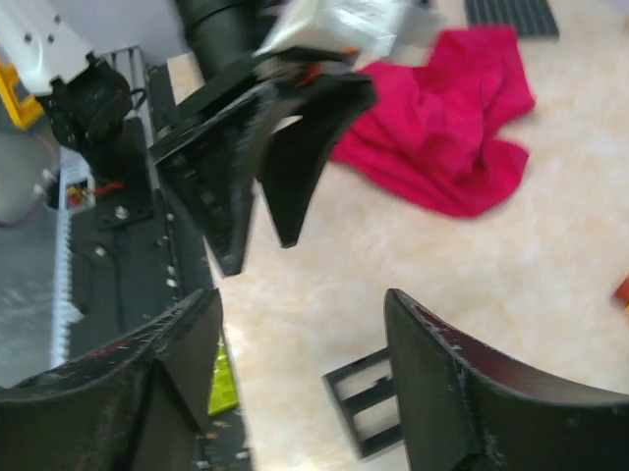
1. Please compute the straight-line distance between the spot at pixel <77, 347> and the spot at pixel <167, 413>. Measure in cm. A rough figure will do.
39
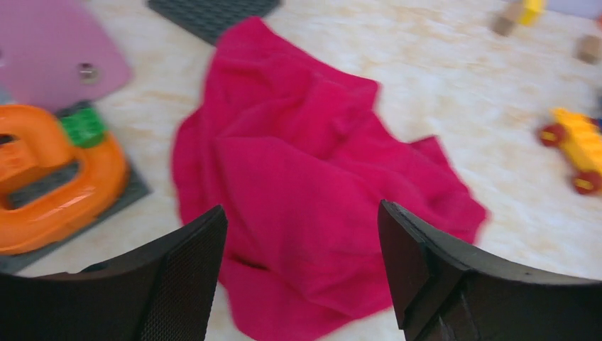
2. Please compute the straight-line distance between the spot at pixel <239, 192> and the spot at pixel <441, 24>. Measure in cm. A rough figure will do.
41
